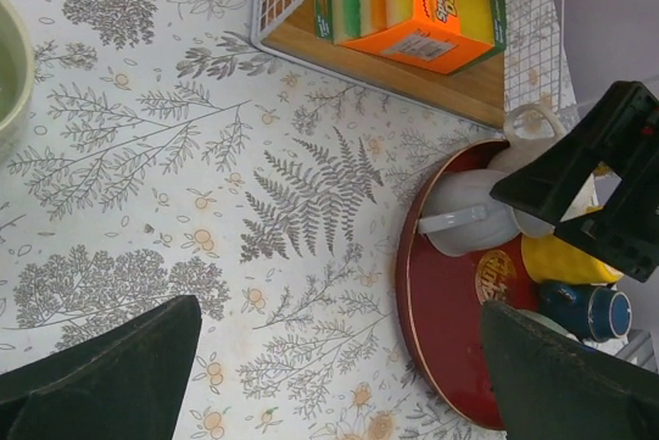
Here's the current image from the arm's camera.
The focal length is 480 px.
A puck slides from the orange box @ (x=456, y=27) horizontally toward the right border of the image. Will it go over the image's central vertical line?
Answer:
no
To back off from the yellow cup @ (x=551, y=259), should the gripper head left or right in the camera's view?
Answer:
left
